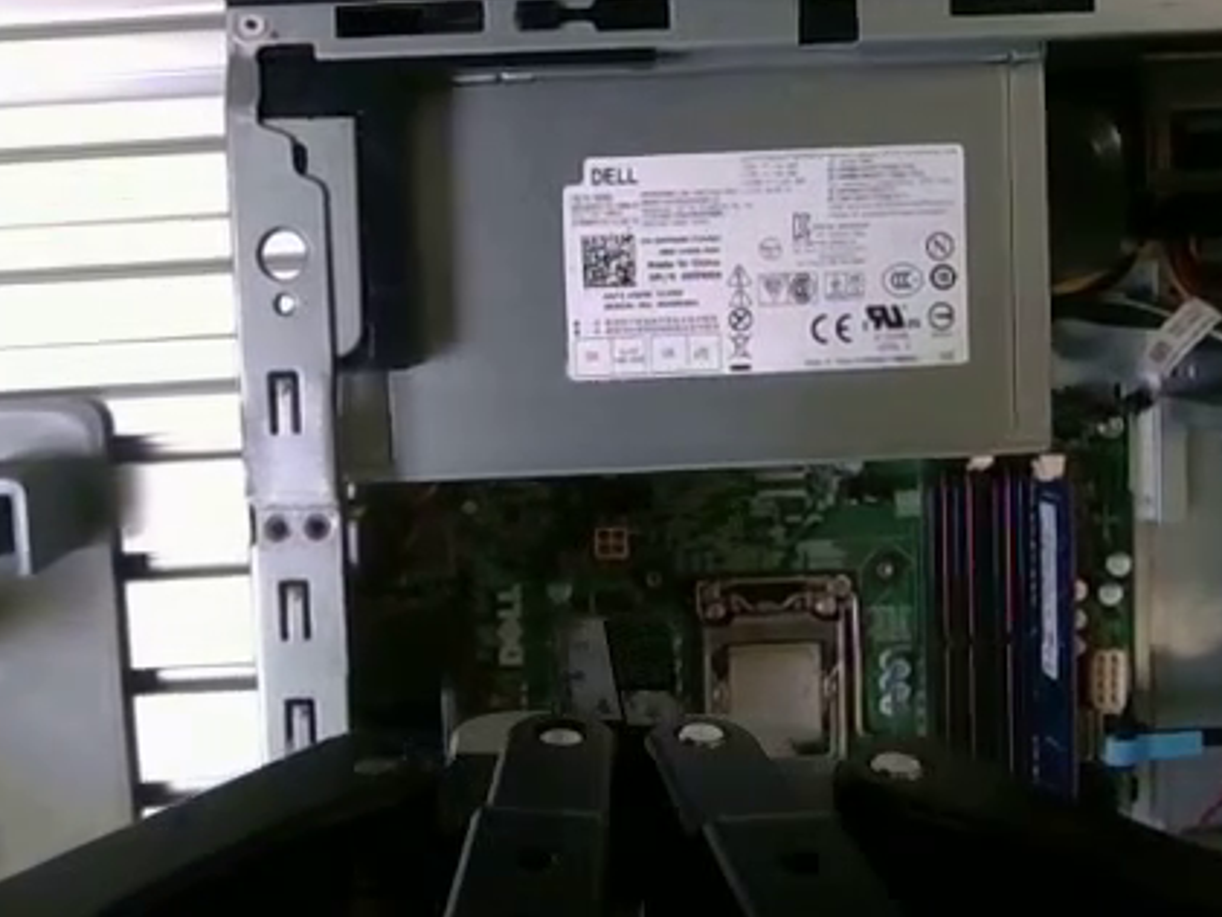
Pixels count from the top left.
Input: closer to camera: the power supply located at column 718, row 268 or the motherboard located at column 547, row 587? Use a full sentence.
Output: Of the power supply located at column 718, row 268 and the motherboard located at column 547, row 587, the one in front from the camera's view is the power supply.
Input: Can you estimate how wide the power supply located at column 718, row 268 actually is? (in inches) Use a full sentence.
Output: Width-wise, the power supply located at column 718, row 268 comes in at 3.1 in.
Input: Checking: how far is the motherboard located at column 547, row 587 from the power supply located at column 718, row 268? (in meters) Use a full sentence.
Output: A string stretched from the motherboard located at column 547, row 587 to the power supply located at column 718, row 268 would measure 0.173 m.
